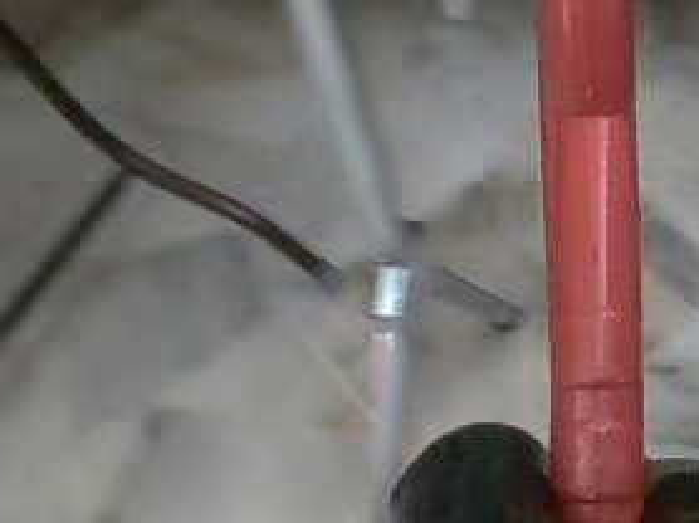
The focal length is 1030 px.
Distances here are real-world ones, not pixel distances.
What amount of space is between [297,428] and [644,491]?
0.86 metres

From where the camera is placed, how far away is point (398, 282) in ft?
2.16

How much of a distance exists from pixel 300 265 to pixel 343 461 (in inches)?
8.53

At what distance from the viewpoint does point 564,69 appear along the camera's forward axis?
0.08 m

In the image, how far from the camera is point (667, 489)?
0.08 meters

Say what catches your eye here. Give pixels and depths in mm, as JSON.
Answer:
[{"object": "red bar", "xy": [589, 157], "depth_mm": 84}]

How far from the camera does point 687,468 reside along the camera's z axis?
0.267 ft

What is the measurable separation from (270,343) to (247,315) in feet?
0.15

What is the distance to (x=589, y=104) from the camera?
0.275 feet

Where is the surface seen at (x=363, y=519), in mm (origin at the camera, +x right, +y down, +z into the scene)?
(11, 222, 860)

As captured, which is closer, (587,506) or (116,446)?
(587,506)

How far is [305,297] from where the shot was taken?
3.418 ft

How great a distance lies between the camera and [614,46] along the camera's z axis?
8.3cm

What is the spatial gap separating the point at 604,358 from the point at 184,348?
956 millimetres

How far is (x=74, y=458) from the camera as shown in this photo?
3.109 ft

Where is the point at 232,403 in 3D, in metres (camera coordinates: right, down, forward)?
(-0.109, 0.135, 0.962)
